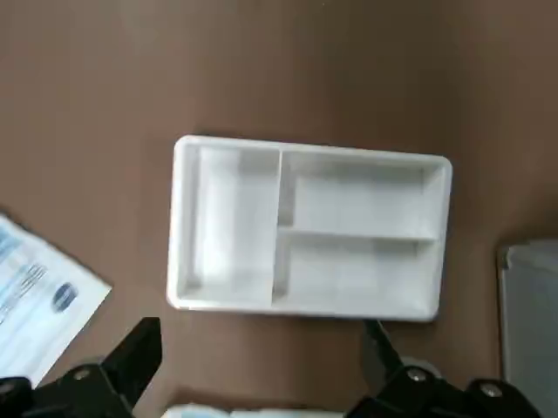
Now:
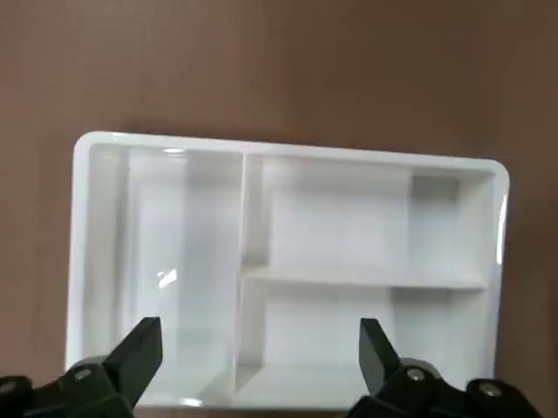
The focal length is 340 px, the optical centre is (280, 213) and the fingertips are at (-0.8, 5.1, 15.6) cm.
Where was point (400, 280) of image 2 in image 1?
[381, 234]
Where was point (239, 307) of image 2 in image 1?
[274, 252]
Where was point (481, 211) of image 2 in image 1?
[436, 189]
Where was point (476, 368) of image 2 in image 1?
[429, 293]
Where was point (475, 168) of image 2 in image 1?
[430, 161]
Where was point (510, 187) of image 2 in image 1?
[453, 175]
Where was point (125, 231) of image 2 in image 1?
[198, 201]
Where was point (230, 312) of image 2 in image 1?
[269, 254]
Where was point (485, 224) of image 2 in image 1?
[437, 198]
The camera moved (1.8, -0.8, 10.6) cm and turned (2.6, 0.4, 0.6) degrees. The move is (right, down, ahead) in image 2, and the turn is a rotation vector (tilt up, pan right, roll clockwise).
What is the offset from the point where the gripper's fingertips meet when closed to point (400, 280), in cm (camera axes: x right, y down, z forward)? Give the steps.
Same point in image 1: (381, 234)
Lens distortion: small
Without the rotation = (381, 234) rotated by (-2.6, -0.4, -0.6) degrees = (379, 248)
Disparity in y = 248 - 280 = -32 px
Pixels from centre = 248 - 213 = 35 px
Depth = (focal length × move down - pixels from centre × move ahead) / disparity = (340 × (-0.8) - 35 × 10.6) / (-32) = (-272 - 371) / (-32) = -643 / (-32) = 20.1 cm
Right of the camera = (x - centre x) × depth / focal length = (400 - 280) × 20.1 / 340 = 7.1 cm
Down from the camera = (y - centre y) × depth / focal length = (280 - 213) × 20.1 / 340 = 4.0 cm
Offset = (right, down, depth) - fingertips = (7.1, 4.0, 20.1) - (-0.8, 5.1, 15.6) = (7.9, -1.1, 4.5) cm
Would closing now pinch that exact spot? no
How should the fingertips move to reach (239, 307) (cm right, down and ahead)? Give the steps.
Same point in image 1: (274, 252)
Lens distortion: small
Without the rotation = (274, 252) rotated by (-2.6, -0.4, -0.6) degrees = (272, 268)
Disparity in y = 268 - 307 = -39 px
Pixels from centre = 268 - 213 = 55 px
Depth = (focal length × move down - pixels from centre × move ahead) / disparity = (340 × (-0.8) - 55 × 10.6) / (-39) = (-272 - 583) / (-39) = -855 / (-39) = 21.9 cm
Right of the camera = (x - centre x) × depth / focal length = (239 - 280) × 21.9 / 340 = -2.6 cm
Down from the camera = (y - centre y) × depth / focal length = (307 - 213) × 21.9 / 340 = 6.1 cm
Offset = (right, down, depth) - fingertips = (-2.6, 6.1, 21.9) - (-0.8, 5.1, 15.6) = (-1.8, 1.0, 6.3) cm
Would closing now pinch that exact spot? no
